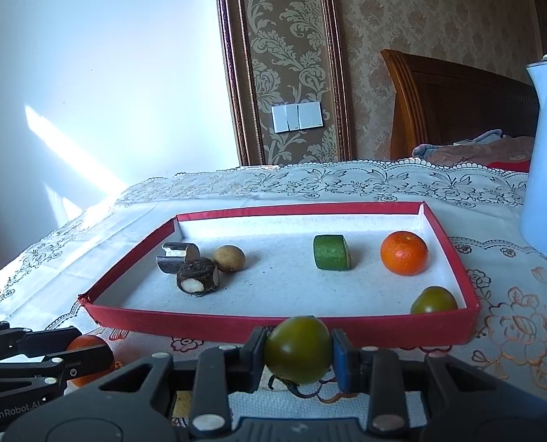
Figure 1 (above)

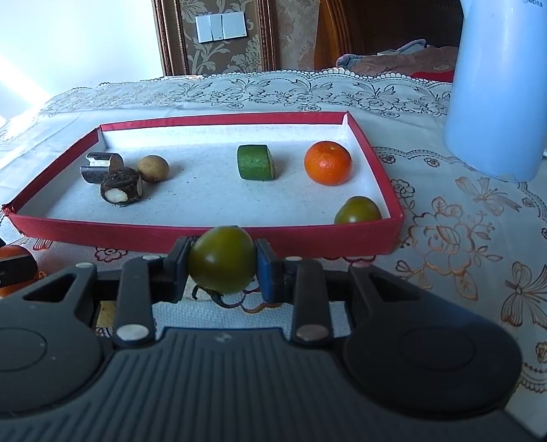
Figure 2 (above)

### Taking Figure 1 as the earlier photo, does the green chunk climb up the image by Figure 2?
Yes

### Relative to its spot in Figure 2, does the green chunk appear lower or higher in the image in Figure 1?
Lower

